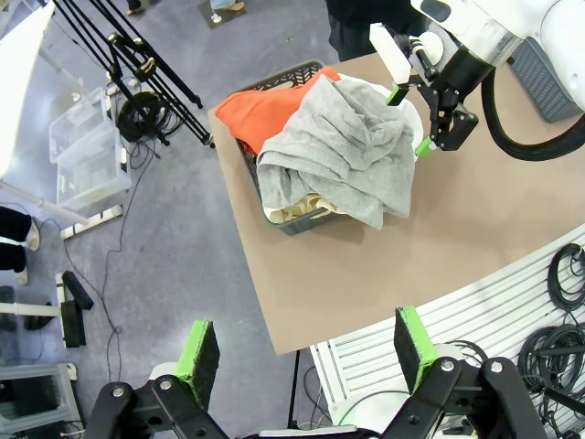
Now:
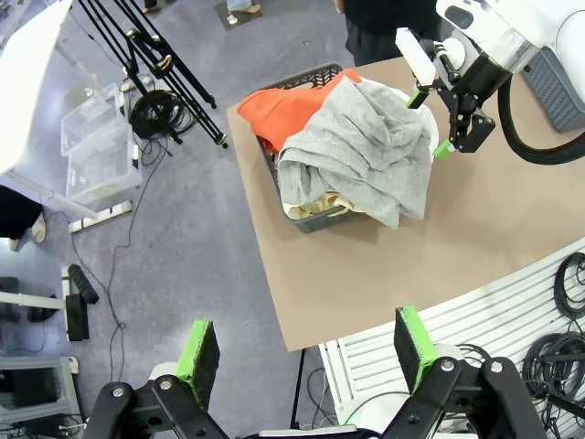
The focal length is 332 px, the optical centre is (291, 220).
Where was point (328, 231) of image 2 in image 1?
[313, 232]
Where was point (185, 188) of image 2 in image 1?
[174, 190]
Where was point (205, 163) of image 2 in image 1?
[192, 164]
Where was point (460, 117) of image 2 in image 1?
[441, 113]
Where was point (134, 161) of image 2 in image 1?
[123, 165]
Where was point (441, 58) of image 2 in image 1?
[418, 53]
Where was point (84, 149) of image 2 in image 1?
[73, 155]
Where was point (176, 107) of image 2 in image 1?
[163, 108]
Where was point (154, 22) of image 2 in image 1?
[137, 24]
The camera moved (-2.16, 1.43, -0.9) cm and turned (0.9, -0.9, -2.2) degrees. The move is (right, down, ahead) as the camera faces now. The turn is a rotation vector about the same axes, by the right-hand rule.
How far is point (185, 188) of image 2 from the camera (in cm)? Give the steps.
Match in image 1: (174, 190)
Lens distortion: small
Without the rotation = (174, 190) rotated by (-0.9, 0.9, 2.2) degrees = (181, 191)
Shift in x = 181 − 185 = -4 px, too small to triangulate
Depth by eye ≈ 175.3 cm
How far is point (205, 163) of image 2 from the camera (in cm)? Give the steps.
Match in image 1: (192, 164)
Lens distortion: small
Without the rotation = (192, 164) rotated by (-0.9, 0.9, 2.2) degrees = (200, 166)
Shift in x = 200 − 205 = -5 px, too small to triangulate
Depth by eye ≈ 177.4 cm
